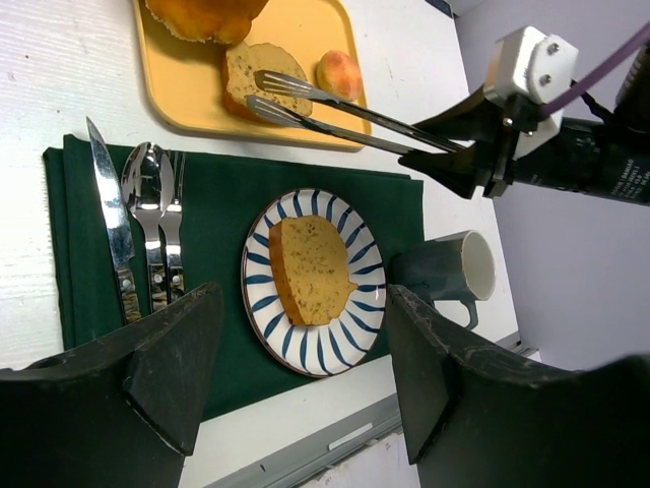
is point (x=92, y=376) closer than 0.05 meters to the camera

No.

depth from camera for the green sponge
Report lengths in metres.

There isn't a green sponge in this view.

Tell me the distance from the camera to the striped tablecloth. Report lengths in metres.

The camera can't see the striped tablecloth from here.

